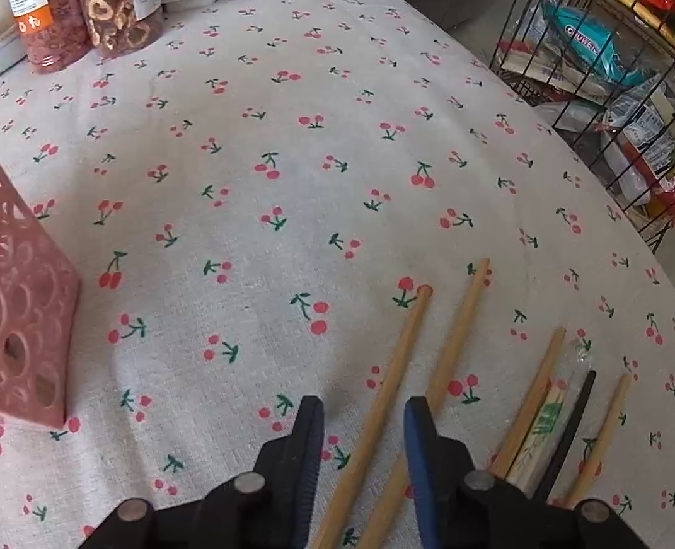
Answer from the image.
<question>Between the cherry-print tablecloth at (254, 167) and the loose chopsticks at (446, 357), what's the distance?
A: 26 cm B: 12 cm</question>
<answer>B</answer>
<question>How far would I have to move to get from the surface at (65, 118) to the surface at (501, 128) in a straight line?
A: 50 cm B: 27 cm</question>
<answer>B</answer>
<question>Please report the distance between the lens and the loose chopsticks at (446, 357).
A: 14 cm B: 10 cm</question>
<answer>A</answer>
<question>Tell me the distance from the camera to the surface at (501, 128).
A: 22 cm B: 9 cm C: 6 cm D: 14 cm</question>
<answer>A</answer>
